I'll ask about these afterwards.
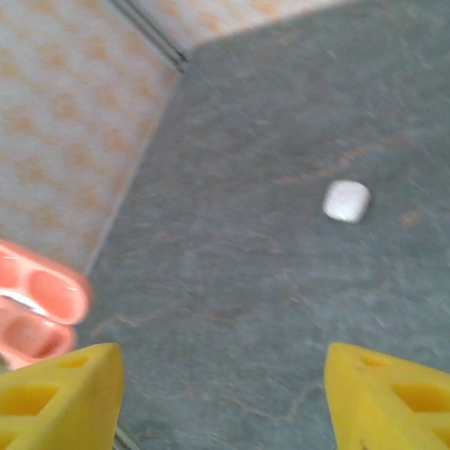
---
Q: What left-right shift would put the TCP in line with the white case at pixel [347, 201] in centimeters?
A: 13.8 centimeters to the right
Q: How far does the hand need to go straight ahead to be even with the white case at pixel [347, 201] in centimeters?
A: 30.5 centimeters
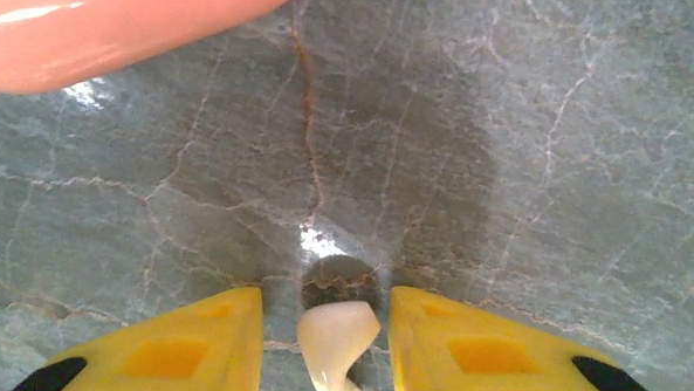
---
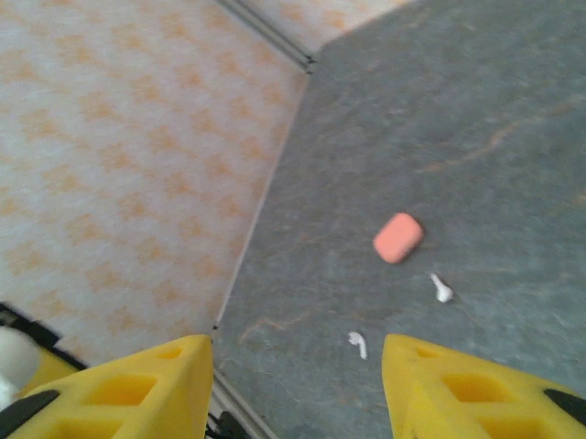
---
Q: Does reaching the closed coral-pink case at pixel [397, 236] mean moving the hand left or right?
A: right
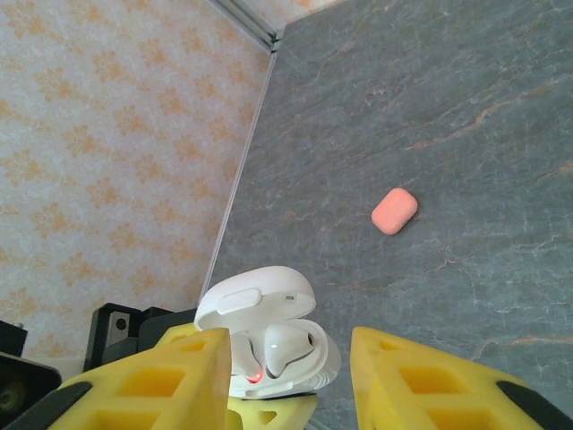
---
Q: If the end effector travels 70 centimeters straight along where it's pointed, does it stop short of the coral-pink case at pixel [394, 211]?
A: no
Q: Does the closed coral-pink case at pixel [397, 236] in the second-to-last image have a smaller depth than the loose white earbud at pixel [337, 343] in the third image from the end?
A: no
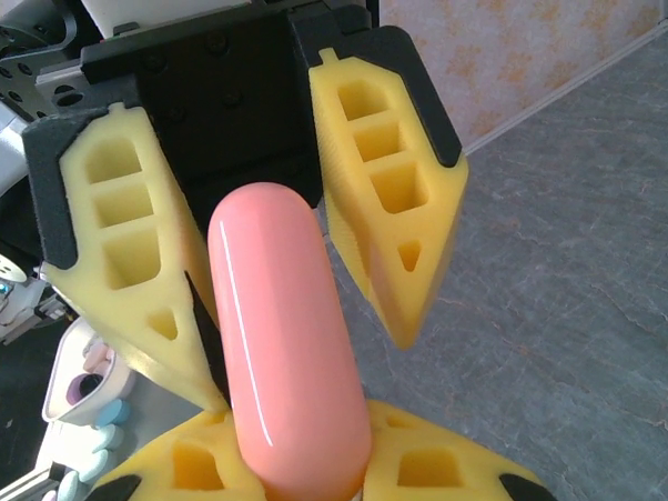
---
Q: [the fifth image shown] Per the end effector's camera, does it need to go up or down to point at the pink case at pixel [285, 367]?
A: up
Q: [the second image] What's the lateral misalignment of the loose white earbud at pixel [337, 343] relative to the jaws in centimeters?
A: 0.2 centimeters to the right
